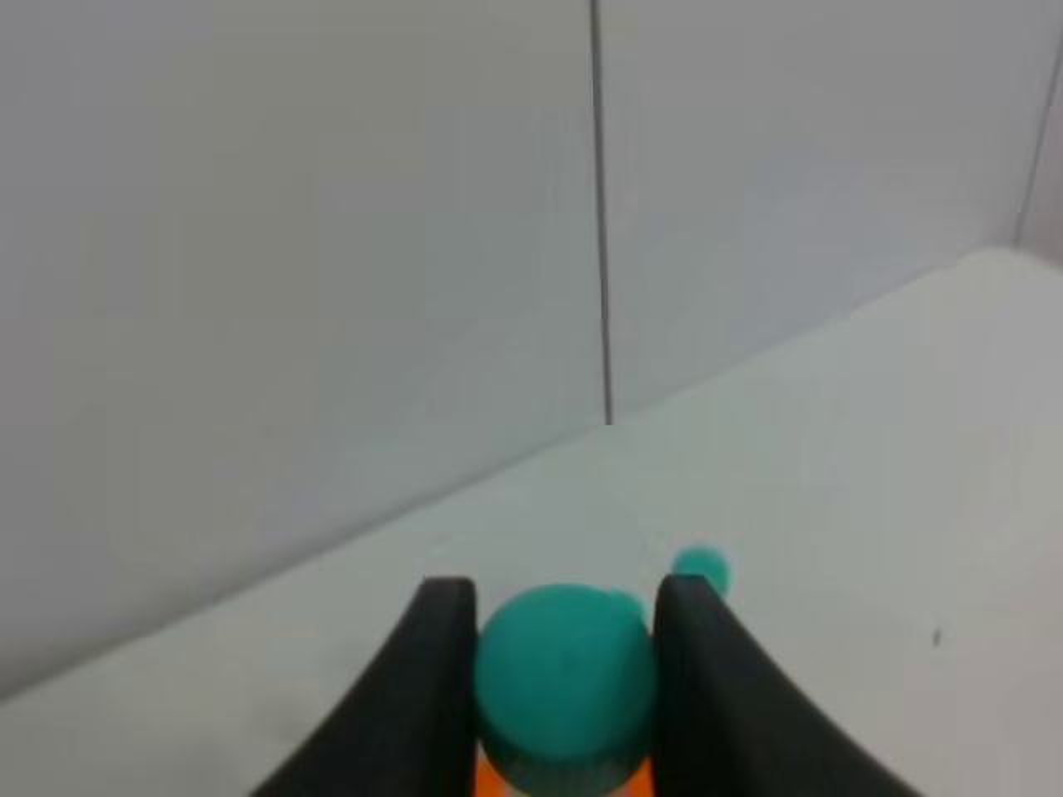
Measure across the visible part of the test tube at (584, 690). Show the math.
Actual size ≈ 1.8 cm
Opposite edges: (475, 690), (656, 690)
Size in pixels = 656 - 475 = 181 px
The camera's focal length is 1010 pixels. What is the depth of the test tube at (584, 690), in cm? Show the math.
Distance from the camera = focal length * actual size / size in pixels = 1010 * 1.8 / 181 = 10.0 cm
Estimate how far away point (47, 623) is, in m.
0.507
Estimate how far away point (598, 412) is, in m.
0.644
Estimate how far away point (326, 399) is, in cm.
52.8
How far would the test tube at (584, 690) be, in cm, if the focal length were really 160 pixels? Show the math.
Distance from the camera = focal length * actual size / size in pixels = 160 * 1.8 / 181 = 1.6 cm
